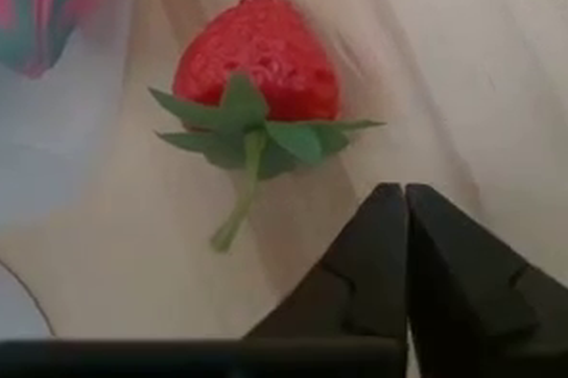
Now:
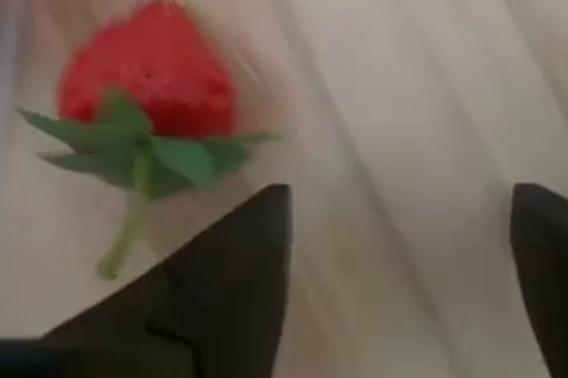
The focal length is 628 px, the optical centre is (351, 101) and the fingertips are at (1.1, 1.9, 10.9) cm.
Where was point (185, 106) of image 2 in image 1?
[295, 93]
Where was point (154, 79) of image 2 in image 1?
[266, 68]
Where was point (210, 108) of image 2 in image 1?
[317, 95]
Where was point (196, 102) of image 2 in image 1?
[305, 90]
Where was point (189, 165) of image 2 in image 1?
[299, 149]
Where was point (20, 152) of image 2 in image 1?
[129, 129]
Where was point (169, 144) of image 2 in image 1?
[282, 128]
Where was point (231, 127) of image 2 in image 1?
[335, 113]
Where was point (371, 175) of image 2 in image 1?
[463, 161]
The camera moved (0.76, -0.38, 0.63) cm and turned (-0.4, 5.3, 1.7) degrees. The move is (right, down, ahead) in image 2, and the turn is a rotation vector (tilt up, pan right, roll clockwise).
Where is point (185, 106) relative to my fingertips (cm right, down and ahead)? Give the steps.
In image 1: (295, 93)
Lens distortion: small
With the camera's turn undone = (295, 93) rotated by (0.4, -5.3, -1.7) degrees = (236, 91)
Disparity in x = 236 - 185 = 51 px
Pixels from centre = 236 - 351 = -115 px
Depth = (focal length * move right - pixels from centre * move ahead) / disparity = (628 * 0.76 - (-115) * 0.63) / 51 = (477.28 - (-72.45)) / 51 = 549.73 / 51 = 10.8 cm
Right of the camera = (x - centre x) * depth / focal length = (185 - 351) * 10.8 / 628 = -2.9 cm
Down from the camera = (y - centre y) * depth / focal length = (106 - 101) * 10.8 / 628 = 0.1 cm
From the fingertips = (right, down, depth) - fingertips = (-2.9, 0.1, 10.8) - (1.1, 1.9, 10.9) = (-4.0, -1.8, -0.1) cm
Between the fingers? maybe
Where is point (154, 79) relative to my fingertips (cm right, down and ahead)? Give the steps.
In image 1: (266, 68)
Lens distortion: small
With the camera's turn undone = (266, 68) rotated by (0.4, -5.3, -1.7) degrees = (205, 66)
Disparity in x = 205 - 154 = 51 px
Pixels from centre = 205 - 351 = -146 px
Depth = (focal length * move right - pixels from centre * move ahead) / disparity = (628 * 0.76 - (-146) * 0.63) / 51 = (477.28 - (-91.98)) / 51 = 569.26 / 51 = 11.2 cm
Right of the camera = (x - centre x) * depth / focal length = (154 - 351) * 11.2 / 628 = -3.5 cm
Down from the camera = (y - centre y) * depth / focal length = (79 - 101) * 11.2 / 628 = -0.4 cm
From the fingertips = (right, down, depth) - fingertips = (-3.5, -0.4, 11.2) - (1.1, 1.9, 10.9) = (-4.6, -2.3, 0.3) cm
Between the fingers? no
